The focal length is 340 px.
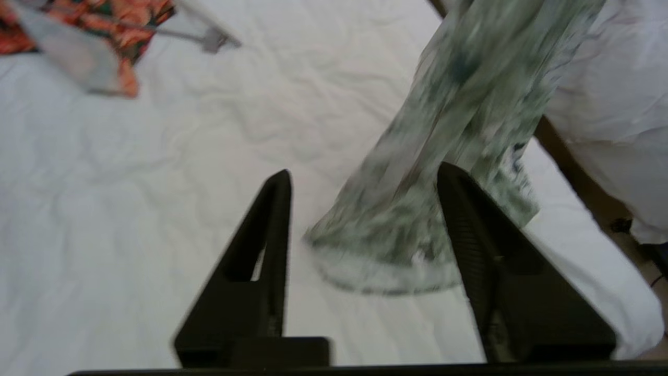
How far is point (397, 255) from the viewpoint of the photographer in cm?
53.1

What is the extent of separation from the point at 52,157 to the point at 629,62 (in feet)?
4.174

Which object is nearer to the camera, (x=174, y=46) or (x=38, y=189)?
(x=38, y=189)

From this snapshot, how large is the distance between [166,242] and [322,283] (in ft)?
0.789

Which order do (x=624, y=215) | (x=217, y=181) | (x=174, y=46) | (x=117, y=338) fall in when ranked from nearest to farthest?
(x=117, y=338) → (x=217, y=181) → (x=174, y=46) → (x=624, y=215)

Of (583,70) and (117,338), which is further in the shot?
(583,70)

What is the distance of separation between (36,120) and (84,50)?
0.149 metres

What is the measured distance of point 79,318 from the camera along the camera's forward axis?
442mm

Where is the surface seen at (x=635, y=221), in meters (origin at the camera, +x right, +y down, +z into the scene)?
(0.935, 0.085, 1.018)

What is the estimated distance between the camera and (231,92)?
64.4 centimetres

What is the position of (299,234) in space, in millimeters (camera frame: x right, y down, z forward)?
(-51, 65, 536)

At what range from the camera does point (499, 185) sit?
1.873 ft

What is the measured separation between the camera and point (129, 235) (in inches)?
19.62

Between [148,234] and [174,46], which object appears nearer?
[148,234]

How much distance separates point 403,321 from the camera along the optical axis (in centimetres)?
50.0

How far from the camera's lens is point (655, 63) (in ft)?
2.678

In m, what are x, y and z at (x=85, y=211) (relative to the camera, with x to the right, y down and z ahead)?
(-0.370, 0.028, 0.504)

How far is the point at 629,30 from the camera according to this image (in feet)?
2.782

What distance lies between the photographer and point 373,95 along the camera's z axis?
2.261ft

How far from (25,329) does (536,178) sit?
845mm

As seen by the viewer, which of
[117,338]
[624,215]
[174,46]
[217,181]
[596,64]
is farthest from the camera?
[624,215]

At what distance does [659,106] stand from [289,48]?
0.928 m

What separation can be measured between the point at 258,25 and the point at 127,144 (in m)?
0.376
